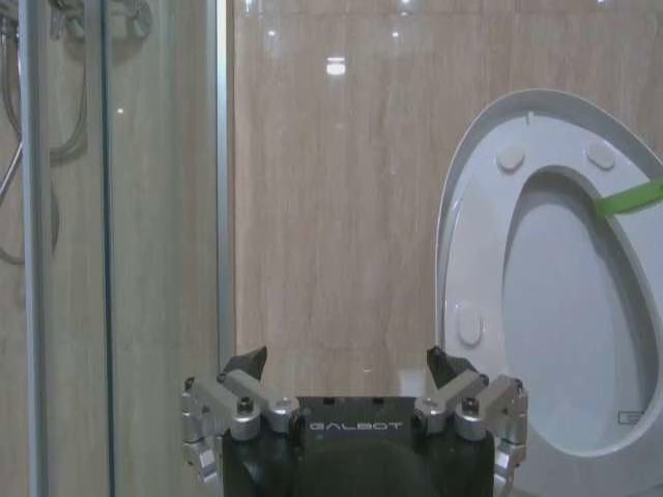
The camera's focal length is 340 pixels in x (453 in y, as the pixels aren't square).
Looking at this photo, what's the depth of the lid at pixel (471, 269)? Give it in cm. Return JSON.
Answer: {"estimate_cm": 46.8}
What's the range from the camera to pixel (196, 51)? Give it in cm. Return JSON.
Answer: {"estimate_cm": 66.9}
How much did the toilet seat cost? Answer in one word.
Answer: Unknown
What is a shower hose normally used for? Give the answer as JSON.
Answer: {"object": "shower hose", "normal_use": "carrying water to a shower head for washing"}
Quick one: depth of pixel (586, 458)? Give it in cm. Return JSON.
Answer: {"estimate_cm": 40.0}
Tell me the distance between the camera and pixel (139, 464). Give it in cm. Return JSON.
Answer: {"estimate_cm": 47.0}
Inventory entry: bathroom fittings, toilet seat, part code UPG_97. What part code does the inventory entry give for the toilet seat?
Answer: The part code is UPG_97.
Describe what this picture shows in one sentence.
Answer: A robot gripper is in a bathroom with beige tiled walls, facing a raised white toilet seat with a green strip on it, with a glass shower partition on the left.
